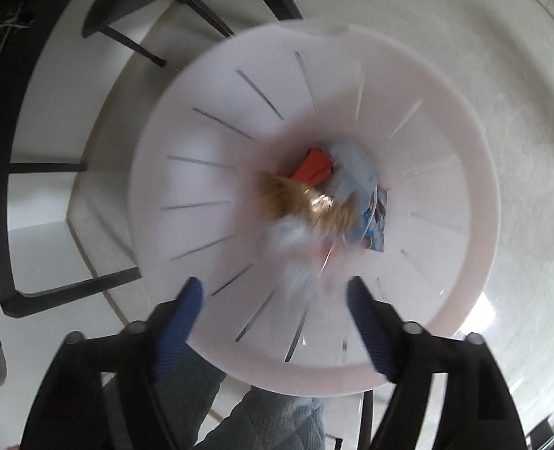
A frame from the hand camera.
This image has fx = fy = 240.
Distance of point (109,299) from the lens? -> 40.5 inches
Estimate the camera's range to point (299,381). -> 6.3 inches
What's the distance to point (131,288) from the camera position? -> 37.3 inches
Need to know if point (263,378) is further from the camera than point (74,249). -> no
